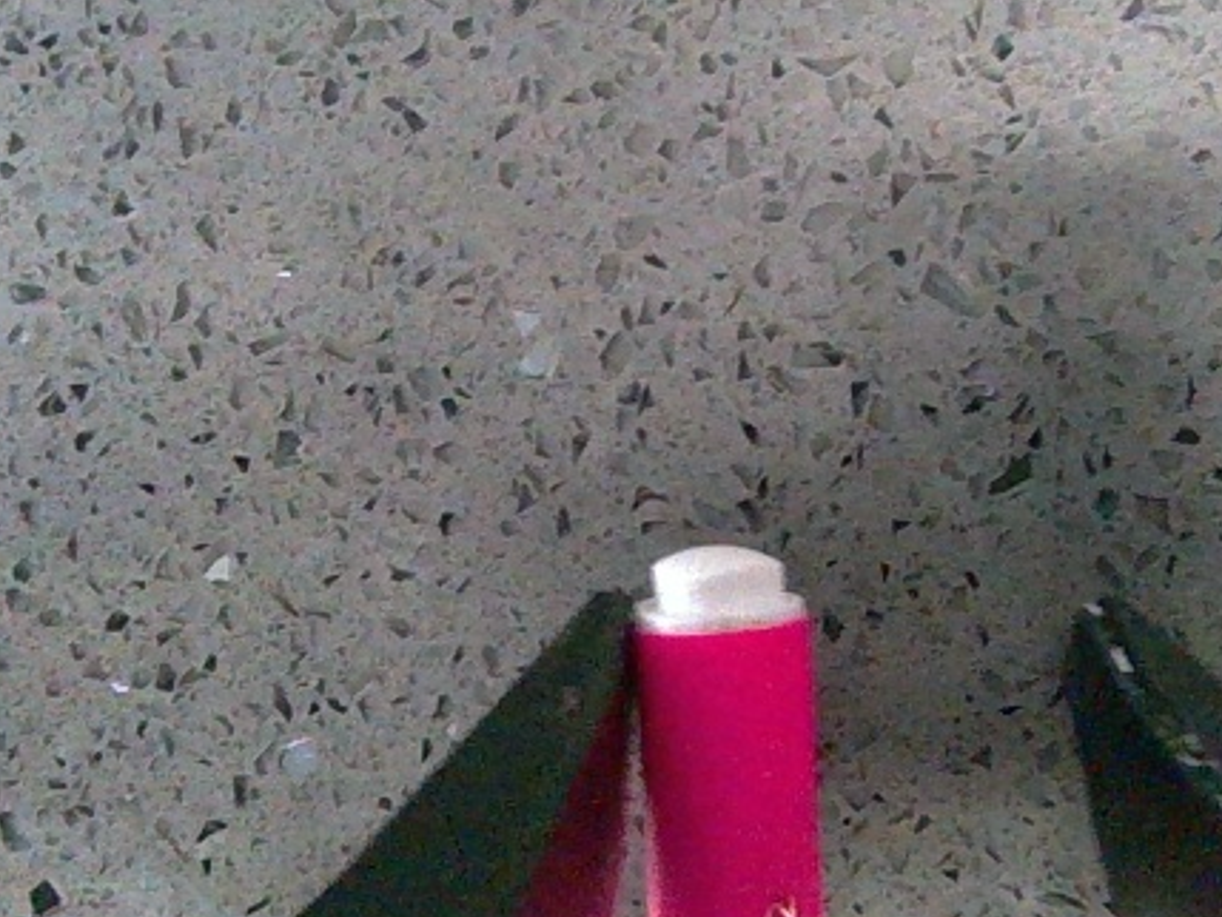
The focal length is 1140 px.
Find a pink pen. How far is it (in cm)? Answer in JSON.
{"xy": [722, 633], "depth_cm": 8.8}
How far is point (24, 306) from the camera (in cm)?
11.6
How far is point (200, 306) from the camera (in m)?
0.115
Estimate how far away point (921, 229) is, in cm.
11.0
